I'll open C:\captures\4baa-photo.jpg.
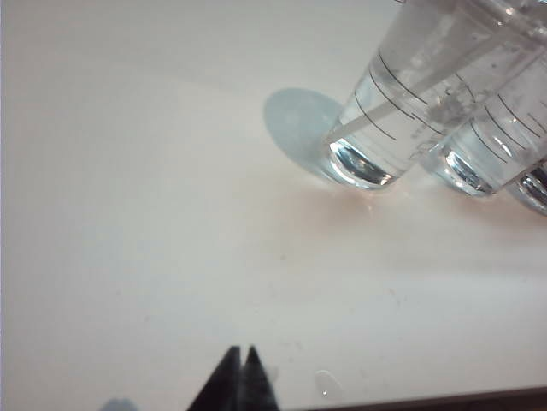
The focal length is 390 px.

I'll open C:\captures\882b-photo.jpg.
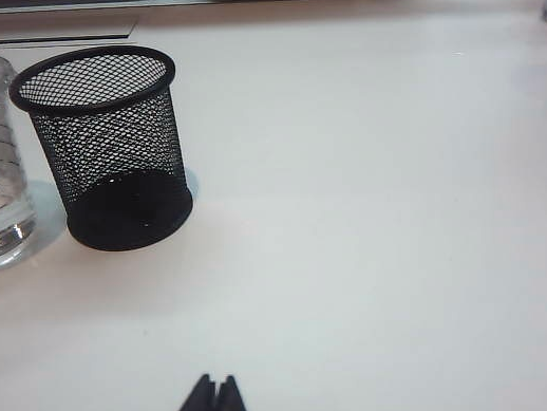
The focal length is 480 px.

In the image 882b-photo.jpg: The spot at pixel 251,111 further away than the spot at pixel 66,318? yes
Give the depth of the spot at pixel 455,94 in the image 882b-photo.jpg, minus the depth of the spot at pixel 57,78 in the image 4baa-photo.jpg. 22 centimetres
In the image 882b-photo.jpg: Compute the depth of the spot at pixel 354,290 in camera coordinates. roughly 27 centimetres
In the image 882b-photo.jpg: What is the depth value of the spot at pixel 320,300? roughly 26 centimetres
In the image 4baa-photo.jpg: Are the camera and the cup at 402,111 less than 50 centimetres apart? yes
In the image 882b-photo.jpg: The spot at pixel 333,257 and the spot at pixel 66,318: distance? roughly 15 centimetres
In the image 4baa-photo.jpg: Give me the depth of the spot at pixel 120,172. roughly 22 centimetres
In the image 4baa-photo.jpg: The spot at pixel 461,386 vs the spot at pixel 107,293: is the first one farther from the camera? yes
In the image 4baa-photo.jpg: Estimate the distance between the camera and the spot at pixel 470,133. roughly 34 centimetres
